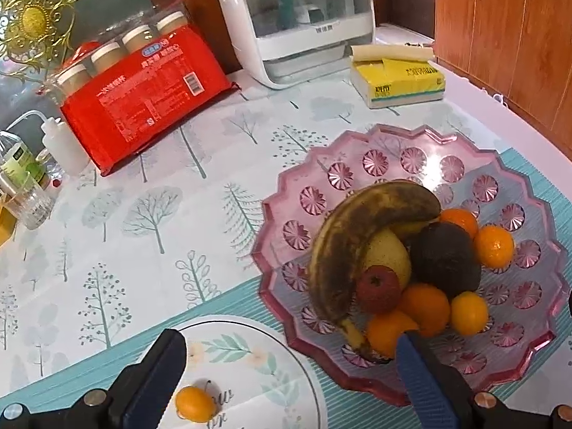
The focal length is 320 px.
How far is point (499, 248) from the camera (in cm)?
22.8
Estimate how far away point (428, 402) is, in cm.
8.1
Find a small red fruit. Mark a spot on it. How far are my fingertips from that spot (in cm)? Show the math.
Where the fingertips would meet: at (286, 333), depth ≈ 13.1 cm
Small red fruit: at (377, 289), depth ≈ 20.0 cm
Forward = object depth − fingertip depth = 20.0 − 13.1 = 6.9 cm
Right of the fingertips ≈ 6.0 cm
Down from the fingertips ≈ -0.9 cm
Distance = √(forward² + right² + down²) = √(6.9² + 6.0² + (-0.9)²) = 9.2 cm
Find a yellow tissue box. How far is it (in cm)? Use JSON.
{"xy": [397, 80], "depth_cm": 40.4}
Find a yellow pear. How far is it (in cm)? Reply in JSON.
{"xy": [387, 247], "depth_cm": 22.6}
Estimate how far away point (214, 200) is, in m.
0.40
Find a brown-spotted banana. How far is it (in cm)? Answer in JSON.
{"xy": [356, 232], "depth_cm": 20.7}
